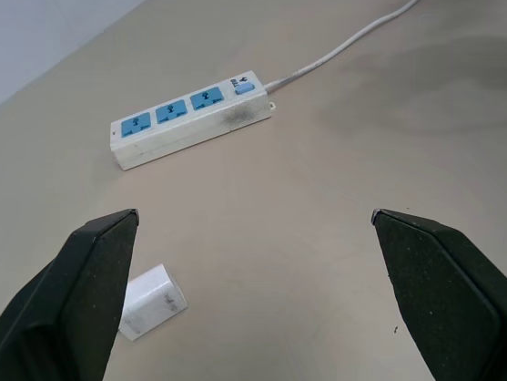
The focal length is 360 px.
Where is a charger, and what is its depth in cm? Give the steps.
Pixel: (151, 303)
Endpoints: (131, 280), (159, 325)
Size in the image = √((159 - 131)² + (325 - 280)²) = 53 px
True size ≈ 3.9 cm
Depth = focal length × true size / size in the image = 360 × 3.9 / 53 = 26.5 cm
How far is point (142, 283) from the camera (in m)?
0.25
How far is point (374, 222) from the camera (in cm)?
10.6
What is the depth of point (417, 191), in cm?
28.0
